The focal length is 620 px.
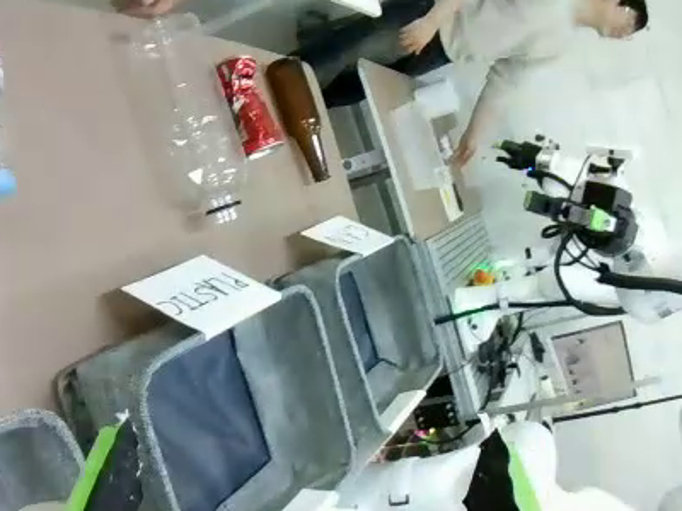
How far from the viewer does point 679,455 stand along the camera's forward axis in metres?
2.434

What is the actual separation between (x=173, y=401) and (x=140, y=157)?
0.813 feet

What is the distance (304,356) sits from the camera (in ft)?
2.135

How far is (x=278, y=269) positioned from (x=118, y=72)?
0.306m

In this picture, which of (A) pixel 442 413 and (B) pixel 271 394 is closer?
(B) pixel 271 394

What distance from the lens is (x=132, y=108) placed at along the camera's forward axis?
0.607 meters

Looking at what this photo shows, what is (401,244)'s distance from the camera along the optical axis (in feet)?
2.945

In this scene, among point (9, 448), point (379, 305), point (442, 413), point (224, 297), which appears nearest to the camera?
point (9, 448)

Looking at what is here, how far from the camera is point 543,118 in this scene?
8.170 feet

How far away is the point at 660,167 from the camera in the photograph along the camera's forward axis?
2315mm

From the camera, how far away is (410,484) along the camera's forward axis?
2.828 feet

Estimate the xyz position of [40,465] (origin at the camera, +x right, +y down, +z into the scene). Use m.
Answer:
(-0.197, 0.139, 0.358)

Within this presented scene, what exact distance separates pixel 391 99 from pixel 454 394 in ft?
2.856

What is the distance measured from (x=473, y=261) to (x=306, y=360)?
55.56 inches

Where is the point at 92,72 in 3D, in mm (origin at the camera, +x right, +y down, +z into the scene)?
(-244, -189, 570)

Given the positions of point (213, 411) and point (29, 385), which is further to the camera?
point (213, 411)

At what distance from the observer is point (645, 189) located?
2.355 m

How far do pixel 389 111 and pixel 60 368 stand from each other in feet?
4.626

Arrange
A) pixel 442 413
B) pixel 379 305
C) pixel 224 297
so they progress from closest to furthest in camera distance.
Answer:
pixel 224 297, pixel 379 305, pixel 442 413

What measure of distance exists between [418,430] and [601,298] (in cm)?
68.3

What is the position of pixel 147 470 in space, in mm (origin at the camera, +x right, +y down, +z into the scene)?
(-135, 153, 405)

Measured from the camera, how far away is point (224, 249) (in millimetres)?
679
